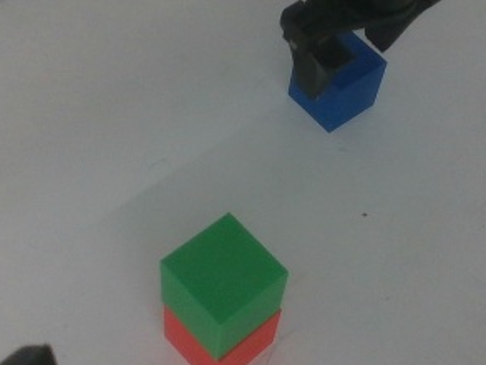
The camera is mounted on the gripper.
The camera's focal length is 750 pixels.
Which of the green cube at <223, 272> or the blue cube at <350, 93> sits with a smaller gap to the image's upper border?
the blue cube
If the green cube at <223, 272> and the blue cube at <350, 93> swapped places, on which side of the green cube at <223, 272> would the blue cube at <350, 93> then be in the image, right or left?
left
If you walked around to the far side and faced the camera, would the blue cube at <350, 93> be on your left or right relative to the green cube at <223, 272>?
left
